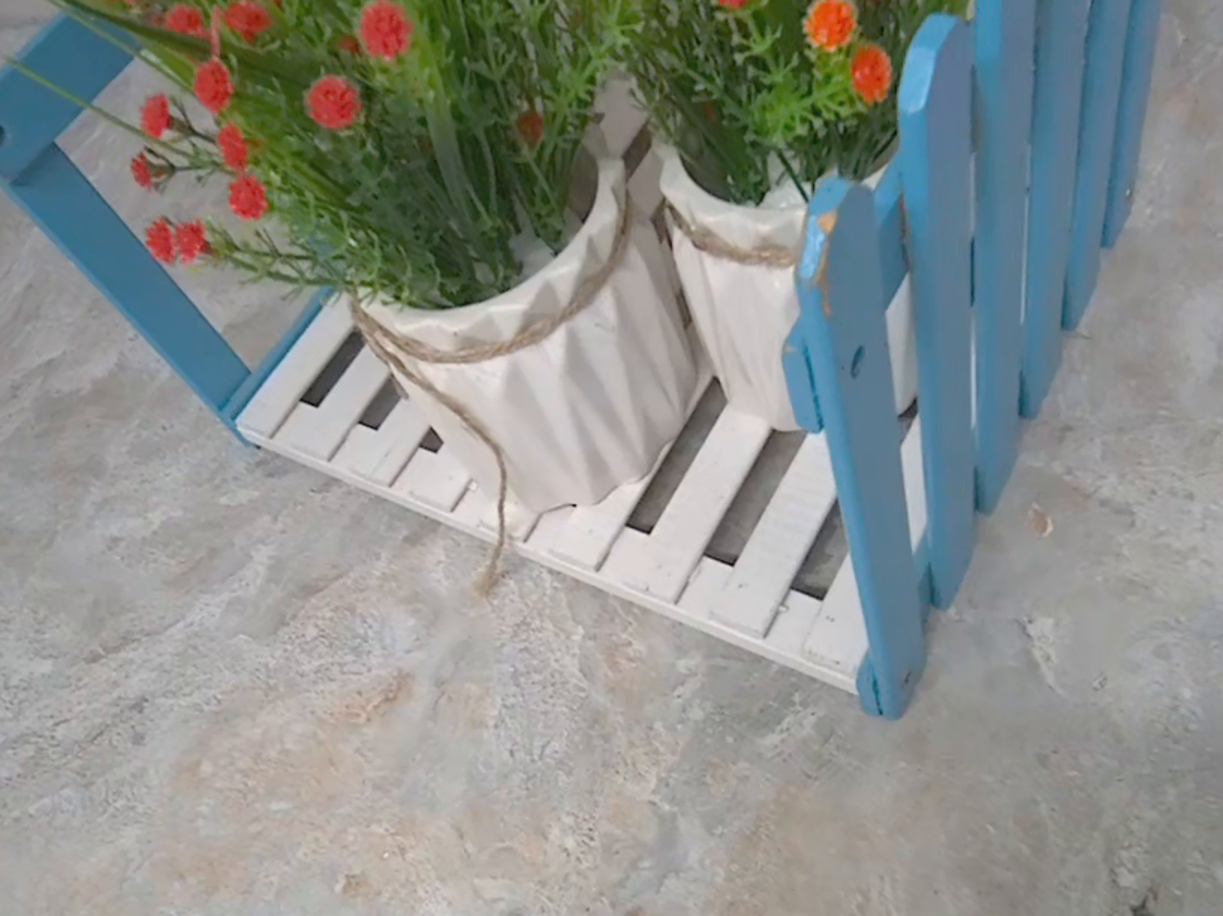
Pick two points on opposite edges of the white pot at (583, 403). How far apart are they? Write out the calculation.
Real size ≈ 8.3 cm
Opposite edges: (438, 432), (666, 275)
Apparent size = √((666 − 438)² + (432 − 275)²) = 277 px
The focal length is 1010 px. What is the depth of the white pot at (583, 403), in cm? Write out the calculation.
Depth = focal length × real size ÷ apparent size = 1010 × 8.3 ÷ 277 = 30.3 cm
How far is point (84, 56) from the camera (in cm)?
31.7
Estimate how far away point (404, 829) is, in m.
0.324
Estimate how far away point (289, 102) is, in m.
0.224
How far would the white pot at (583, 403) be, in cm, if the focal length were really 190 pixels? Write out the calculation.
Depth = focal length × real size ÷ apparent size = 190 × 8.3 ÷ 277 = 5.7 cm
